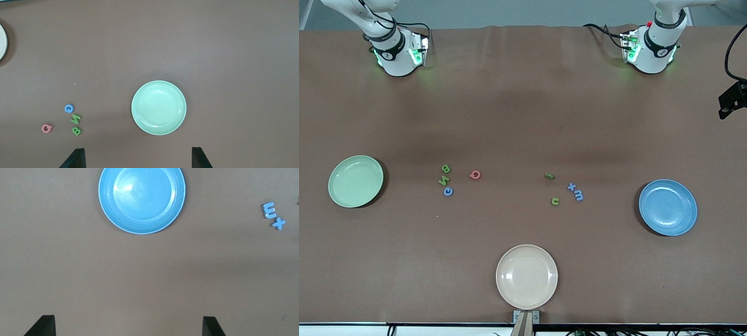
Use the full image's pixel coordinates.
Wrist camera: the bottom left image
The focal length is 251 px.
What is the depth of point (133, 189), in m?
0.587
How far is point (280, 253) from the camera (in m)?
0.603
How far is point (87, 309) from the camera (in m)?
0.639
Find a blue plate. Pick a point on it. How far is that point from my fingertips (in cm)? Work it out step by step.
Where the fingertips would meet: at (128, 330), depth: about 16.4 cm
Blue plate: at (141, 190), depth: about 58.7 cm
Forward = object depth - fingertip depth = 58.7 - 16.4 = 42.3 cm
Right of the fingertips: about 0.3 cm
Down from the fingertips: about -17.1 cm
Straight-line distance = sqrt(forward^2 + right^2 + down^2) = sqrt(42.3^2 + 0.3^2 + (-17.1)^2) = 45.6 cm
